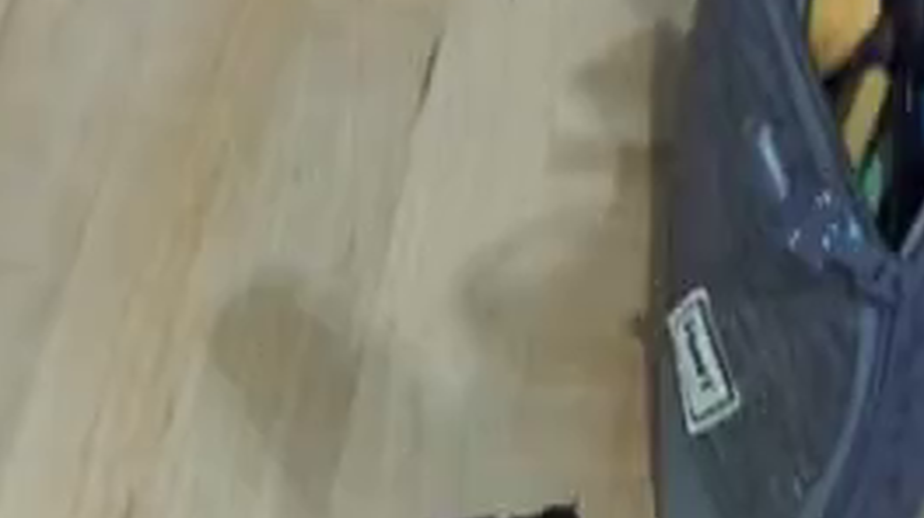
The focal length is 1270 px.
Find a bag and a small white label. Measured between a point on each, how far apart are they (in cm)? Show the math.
Bag: pixel (813, 348), depth ~ 32.4 cm
Small white label: pixel (705, 376), depth ~ 35.6 cm
Offset in the image plane ~ 2.5 cm
Depth offset = 35.6 - 32.4 = 3.2 cm
Distance = sqrt(offset in the image plane**2 + depth offset**2) = sqrt(2.5**2 + 3.2**2) = 4.1 cm
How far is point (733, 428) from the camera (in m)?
0.349
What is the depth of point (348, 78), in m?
0.423
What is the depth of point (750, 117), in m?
0.336
